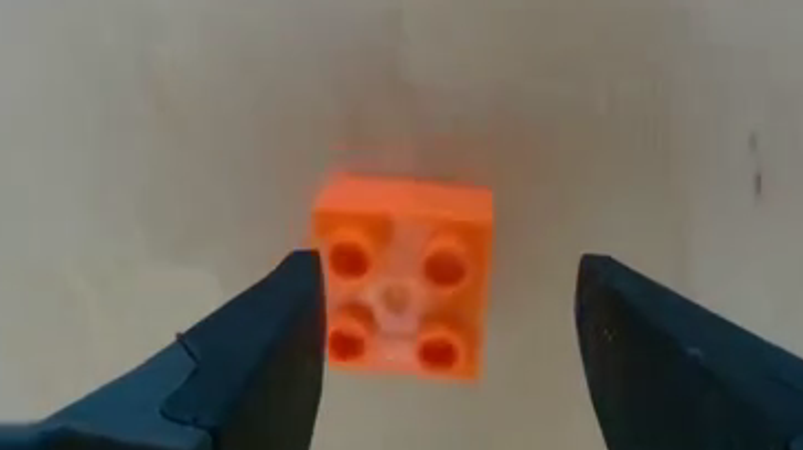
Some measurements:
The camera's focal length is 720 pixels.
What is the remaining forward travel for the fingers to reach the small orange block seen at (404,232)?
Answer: 0.3 in
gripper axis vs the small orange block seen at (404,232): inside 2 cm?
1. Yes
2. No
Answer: 1
